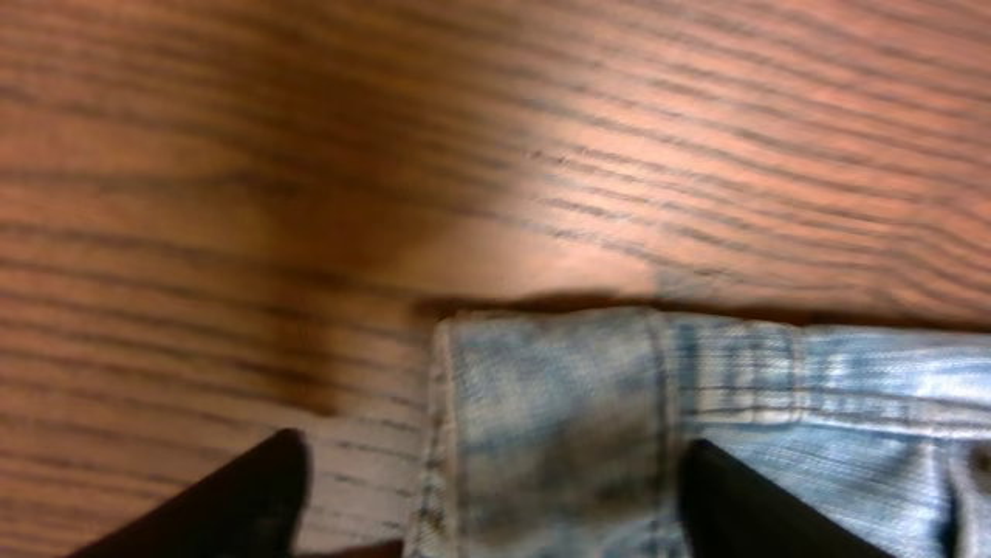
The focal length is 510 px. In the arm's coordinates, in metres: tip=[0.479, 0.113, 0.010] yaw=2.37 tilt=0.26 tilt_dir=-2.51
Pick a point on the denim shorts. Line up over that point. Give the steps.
Denim shorts: pixel (576, 396)
Going straight down, the gripper lands at: (492, 458)
Gap right in the picture ≈ 0.016 m
Gap up in the picture ≈ 0.011 m
Picture right, in the arm's axes = (cos(yaw), sin(yaw)) = (cos(2.37), sin(2.37)) = (-0.717, 0.697)
Picture up, in the arm's axes = (-sin(yaw), cos(yaw)) = (-0.697, -0.717)
Move = gap right * picture right + gap up * picture up = 0.016 * (-0.717, 0.697) + 0.011 * (-0.697, -0.717) = (-0.019, 0.003) m
New position = tip + move = (0.479, 0.113) + (-0.019, 0.003) = (0.460, 0.116) m
Length of the move = sqrt((-0.019)^2 + 0.003^2) = 0.019 m
Lined up already (within 0.02 m)? 0.019 < 0.02, so yes
